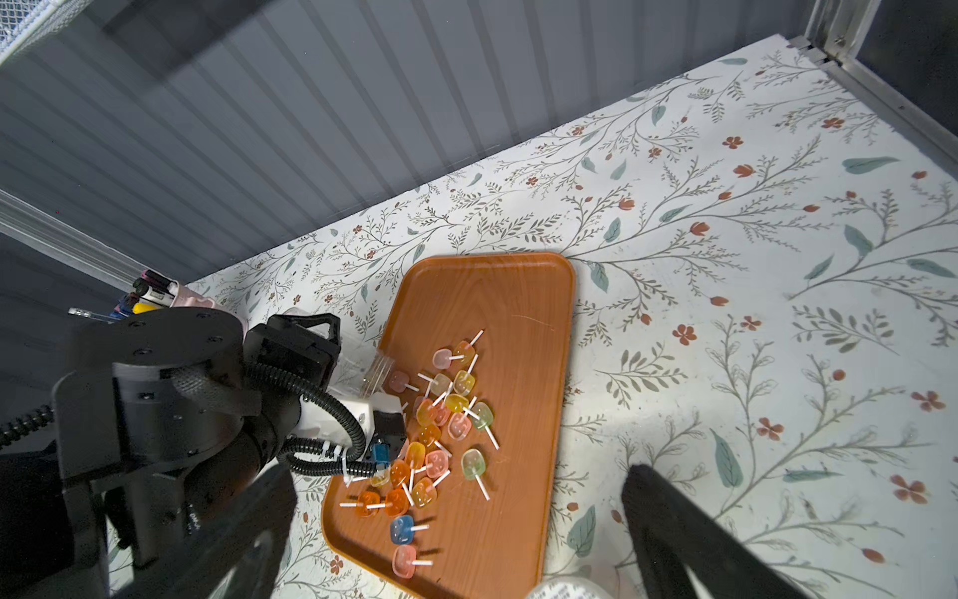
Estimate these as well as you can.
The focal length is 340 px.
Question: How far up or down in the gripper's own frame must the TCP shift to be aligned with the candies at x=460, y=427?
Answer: Move 6 in down.

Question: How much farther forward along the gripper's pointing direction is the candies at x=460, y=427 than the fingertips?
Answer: Still 7 in.

